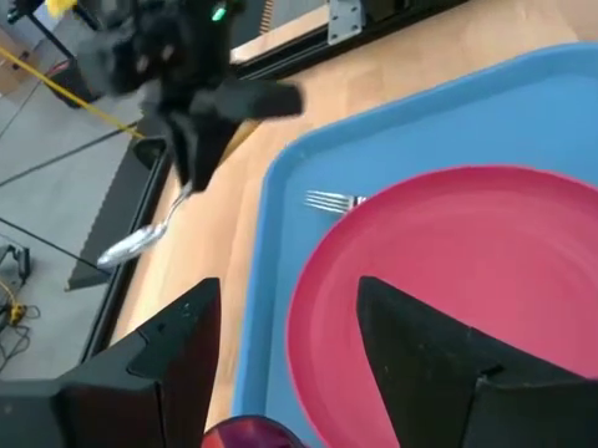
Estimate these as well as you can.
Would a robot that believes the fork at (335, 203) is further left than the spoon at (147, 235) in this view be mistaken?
Yes.
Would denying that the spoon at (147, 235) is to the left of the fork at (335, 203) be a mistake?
Yes.
